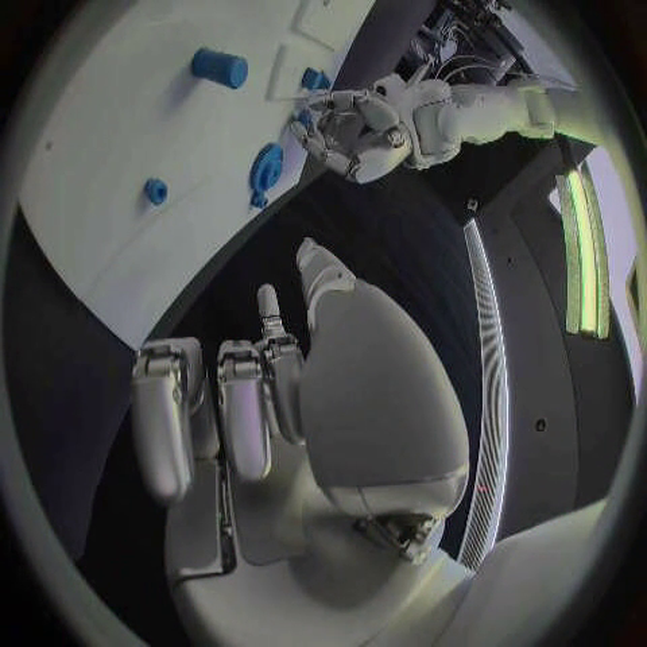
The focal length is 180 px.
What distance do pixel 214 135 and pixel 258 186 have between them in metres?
0.10

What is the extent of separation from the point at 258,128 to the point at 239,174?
4.9cm

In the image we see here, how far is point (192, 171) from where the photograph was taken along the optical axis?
4.48 inches

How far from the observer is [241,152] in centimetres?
15.7

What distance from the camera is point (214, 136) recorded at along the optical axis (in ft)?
0.37

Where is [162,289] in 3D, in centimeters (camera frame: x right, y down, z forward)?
(-17.3, -2.9, 15.4)

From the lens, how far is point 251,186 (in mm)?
210

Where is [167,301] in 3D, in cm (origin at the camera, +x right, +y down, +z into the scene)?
(-18.3, -2.0, 17.3)

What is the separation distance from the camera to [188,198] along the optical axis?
0.420 ft

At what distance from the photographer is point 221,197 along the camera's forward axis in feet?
0.57

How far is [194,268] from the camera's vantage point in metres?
0.20

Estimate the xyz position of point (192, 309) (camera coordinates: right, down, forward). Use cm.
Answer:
(-20.1, -1.6, 24.4)

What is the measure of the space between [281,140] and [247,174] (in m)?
0.07

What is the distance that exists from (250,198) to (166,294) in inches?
6.13

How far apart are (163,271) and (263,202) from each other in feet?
0.51

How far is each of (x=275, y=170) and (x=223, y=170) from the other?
92 millimetres

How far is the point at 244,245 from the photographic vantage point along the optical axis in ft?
1.02

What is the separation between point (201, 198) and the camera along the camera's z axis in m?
0.14
